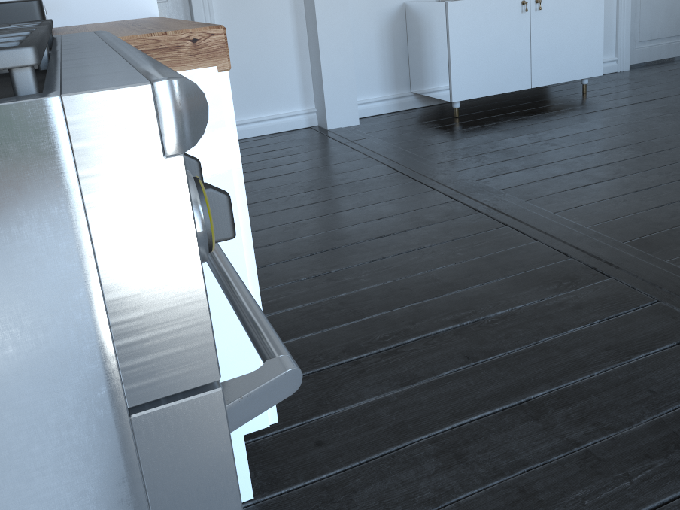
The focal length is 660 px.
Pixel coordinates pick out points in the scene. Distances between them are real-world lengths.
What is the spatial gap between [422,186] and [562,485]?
1.82m

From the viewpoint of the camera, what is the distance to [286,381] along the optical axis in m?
0.46

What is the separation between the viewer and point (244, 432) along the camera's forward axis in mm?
1274

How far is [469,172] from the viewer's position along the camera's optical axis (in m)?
3.07

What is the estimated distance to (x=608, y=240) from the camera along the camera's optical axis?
2236 millimetres

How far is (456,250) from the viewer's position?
2.28 meters

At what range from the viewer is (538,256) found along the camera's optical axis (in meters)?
2.18

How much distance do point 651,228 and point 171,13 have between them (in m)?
2.90

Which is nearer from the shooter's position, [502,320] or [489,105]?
[502,320]

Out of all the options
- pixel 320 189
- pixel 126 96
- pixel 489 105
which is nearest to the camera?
pixel 126 96

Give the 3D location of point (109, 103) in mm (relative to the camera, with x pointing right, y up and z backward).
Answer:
(-116, 76, -328)

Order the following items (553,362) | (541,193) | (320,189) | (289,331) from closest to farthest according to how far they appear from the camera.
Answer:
(553,362) < (289,331) < (541,193) < (320,189)

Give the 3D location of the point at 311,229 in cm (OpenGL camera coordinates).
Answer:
(-11, 10, -260)

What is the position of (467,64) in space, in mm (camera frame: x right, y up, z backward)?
(791, 1176, -3985)

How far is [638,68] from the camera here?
518cm

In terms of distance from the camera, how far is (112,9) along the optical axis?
1.63 m

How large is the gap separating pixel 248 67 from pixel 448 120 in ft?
4.28

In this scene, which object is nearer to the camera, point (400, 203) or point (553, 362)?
point (553, 362)

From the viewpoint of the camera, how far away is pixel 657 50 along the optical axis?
17.4 ft

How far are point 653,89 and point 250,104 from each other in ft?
8.94

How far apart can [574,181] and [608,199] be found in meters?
0.26

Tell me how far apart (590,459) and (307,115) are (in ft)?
10.8

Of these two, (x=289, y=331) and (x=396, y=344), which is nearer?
(x=396, y=344)
